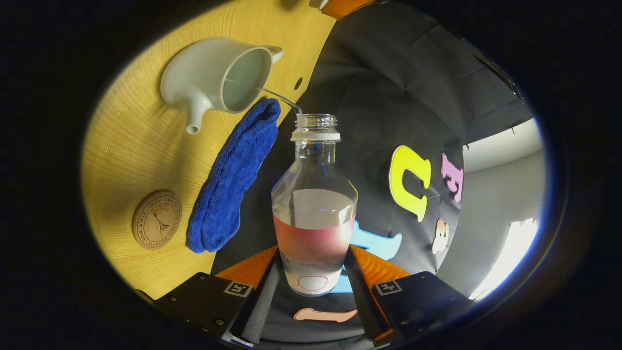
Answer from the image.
distance camera the folded blue towel located at (233,180)
Use mm.
287 millimeters
Give me the range from the camera to the spot at pixel (364,187). Use mm.
560 millimeters
what's the real distance the folded blue towel located at (233,180) to the spot at pixel (248,234)
Use mm.
256 millimeters
Need depth of the spot at pixel (371,94) from the camera. Use mm.
653 millimeters
Give me the range from the camera to the spot at pixel (250,176). Use mm.
343 millimeters
